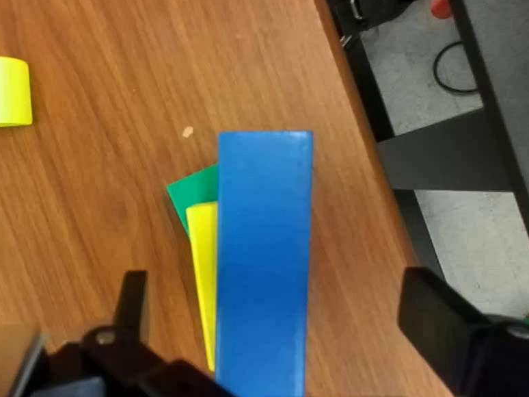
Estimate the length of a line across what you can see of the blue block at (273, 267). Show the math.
True size ≈ 3.3 cm
Edges: (217, 267), (307, 268)
Size in pixels = √((307 − 217)² + (268 − 267)²) = 90 px
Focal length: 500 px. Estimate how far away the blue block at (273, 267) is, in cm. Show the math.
Distance = focal length × true size / size in pixels = 500 × 3.3 / 90 = 18.3 cm
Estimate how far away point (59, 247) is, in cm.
26.5
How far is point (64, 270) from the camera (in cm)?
26.6
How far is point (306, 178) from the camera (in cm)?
18.0
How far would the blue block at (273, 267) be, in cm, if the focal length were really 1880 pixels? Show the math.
Distance = focal length × true size / size in pixels = 1880 × 3.3 / 90 = 68.9 cm
